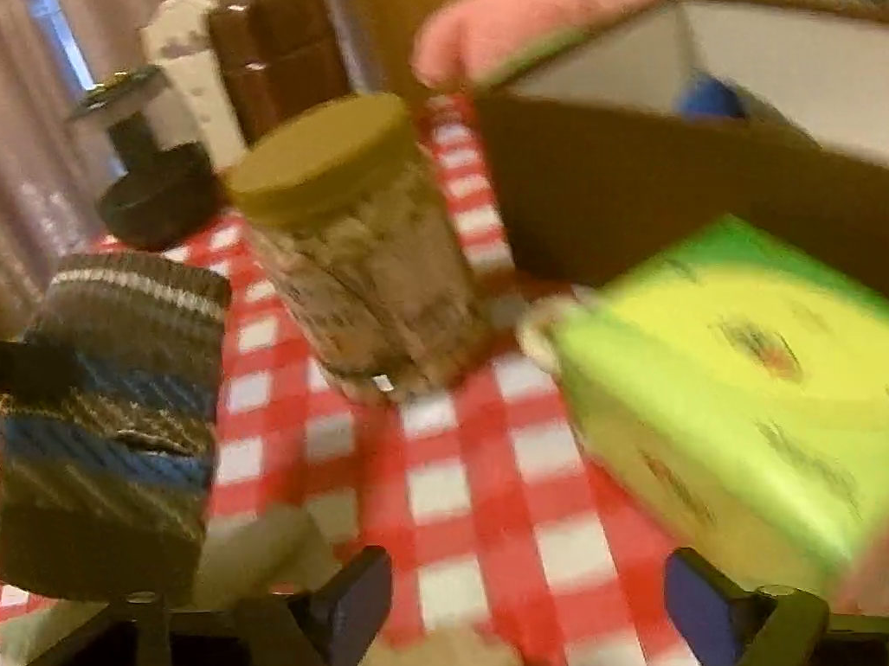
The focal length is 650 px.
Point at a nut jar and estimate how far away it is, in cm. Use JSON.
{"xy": [365, 257], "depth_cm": 27.5}
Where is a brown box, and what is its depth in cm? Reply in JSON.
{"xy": [876, 188], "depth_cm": 20.6}
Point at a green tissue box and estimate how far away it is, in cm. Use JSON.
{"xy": [772, 404], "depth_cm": 18.2}
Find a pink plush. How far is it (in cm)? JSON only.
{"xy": [530, 6], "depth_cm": 45.2}
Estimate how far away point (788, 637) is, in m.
0.079
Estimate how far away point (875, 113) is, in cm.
38.9
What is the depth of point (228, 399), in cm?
37.0
